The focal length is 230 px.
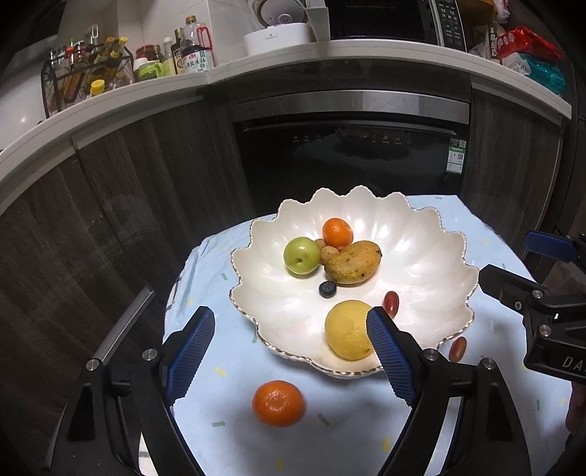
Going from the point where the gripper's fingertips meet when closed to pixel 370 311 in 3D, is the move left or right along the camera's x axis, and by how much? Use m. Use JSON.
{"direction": "right", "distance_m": 0.041}

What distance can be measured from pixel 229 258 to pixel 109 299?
26.0 centimetres

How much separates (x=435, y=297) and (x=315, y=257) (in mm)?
159

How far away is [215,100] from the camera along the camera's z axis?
0.483m

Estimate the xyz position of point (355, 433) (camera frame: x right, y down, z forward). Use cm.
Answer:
(5.9, 16.6, 14.7)

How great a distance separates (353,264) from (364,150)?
0.336 metres

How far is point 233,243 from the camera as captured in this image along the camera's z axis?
382 millimetres

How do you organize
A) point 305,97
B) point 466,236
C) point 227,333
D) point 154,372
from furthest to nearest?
point 305,97, point 466,236, point 227,333, point 154,372

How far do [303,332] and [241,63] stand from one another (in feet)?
1.799

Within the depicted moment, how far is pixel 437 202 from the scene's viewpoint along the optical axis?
1.261 ft

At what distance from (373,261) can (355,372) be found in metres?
0.153

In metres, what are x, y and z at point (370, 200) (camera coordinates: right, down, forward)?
(0.126, -0.077, 0.331)

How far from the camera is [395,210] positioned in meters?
0.313

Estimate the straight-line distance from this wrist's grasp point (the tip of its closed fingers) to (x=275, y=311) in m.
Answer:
0.120

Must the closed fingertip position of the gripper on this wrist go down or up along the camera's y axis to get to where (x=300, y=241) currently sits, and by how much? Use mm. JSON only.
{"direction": "up", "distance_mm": 44}

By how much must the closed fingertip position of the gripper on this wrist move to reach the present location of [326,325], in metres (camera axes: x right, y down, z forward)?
(0.033, 0.035, 0.067)

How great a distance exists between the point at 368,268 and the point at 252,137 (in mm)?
464

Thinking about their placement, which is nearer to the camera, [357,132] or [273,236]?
[273,236]

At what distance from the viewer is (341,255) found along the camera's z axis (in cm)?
27.4

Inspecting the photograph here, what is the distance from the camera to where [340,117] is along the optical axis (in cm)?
43.4

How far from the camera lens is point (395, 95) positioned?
1.147ft

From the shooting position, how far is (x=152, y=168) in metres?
0.379

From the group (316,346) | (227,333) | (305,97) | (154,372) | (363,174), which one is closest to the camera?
(154,372)

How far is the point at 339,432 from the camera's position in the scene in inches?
5.93

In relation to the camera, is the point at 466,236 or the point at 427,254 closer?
the point at 427,254

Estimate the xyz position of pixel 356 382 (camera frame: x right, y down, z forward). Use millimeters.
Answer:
(66, 131, 188)

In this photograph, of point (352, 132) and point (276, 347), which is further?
point (352, 132)
